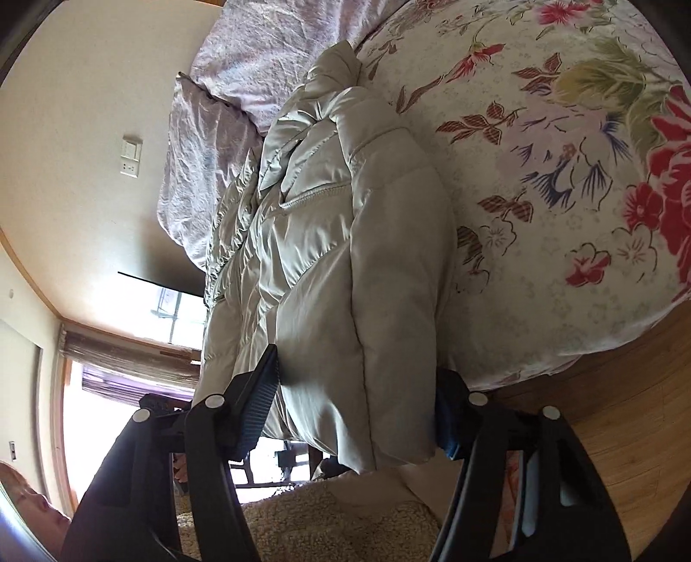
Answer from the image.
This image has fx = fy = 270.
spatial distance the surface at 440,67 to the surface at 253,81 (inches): 17
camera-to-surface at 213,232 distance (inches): 17
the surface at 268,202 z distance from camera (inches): 10
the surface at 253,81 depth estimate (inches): 16
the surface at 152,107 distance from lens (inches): 20
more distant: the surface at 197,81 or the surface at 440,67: surface at 197,81
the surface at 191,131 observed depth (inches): 20
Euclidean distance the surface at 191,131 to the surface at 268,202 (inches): 19
